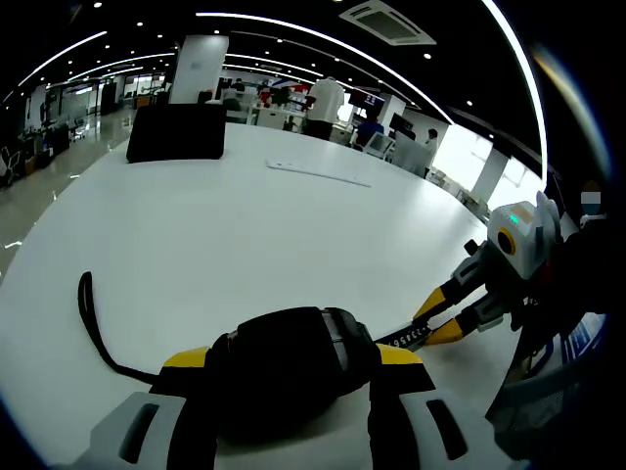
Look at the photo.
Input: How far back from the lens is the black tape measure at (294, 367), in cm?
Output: 6
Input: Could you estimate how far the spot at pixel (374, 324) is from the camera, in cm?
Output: 19
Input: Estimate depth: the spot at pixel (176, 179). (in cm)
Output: 30
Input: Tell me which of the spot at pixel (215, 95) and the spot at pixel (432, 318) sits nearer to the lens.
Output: spot at pixel (432, 318)
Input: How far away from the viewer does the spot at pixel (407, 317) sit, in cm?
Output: 21
